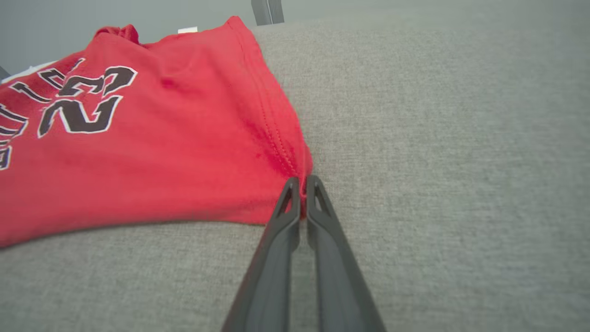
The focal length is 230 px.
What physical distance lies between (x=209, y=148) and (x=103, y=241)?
74 millimetres

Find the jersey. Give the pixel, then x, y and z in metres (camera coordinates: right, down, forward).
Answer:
(138, 139), at (-0.106, -0.018, 0.153)

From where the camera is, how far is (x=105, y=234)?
0.392 feet

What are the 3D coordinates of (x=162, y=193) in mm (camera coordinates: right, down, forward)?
(-71, 16, 123)

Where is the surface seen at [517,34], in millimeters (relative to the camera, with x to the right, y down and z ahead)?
(194, -113, 187)

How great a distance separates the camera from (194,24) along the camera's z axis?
0.60 m

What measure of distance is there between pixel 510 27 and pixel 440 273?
243mm

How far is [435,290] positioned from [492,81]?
146 millimetres

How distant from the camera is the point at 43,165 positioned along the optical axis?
14.8 centimetres

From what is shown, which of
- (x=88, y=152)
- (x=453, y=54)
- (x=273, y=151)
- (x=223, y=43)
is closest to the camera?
(x=273, y=151)

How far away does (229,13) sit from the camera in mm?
572

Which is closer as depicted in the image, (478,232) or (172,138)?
(478,232)

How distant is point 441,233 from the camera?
96 mm

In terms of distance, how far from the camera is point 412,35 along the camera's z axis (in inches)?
8.14

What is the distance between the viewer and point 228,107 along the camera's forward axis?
6.26 inches

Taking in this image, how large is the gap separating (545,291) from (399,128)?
0.305 feet

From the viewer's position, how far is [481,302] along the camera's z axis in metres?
0.08

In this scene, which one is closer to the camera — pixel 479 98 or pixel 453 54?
pixel 479 98
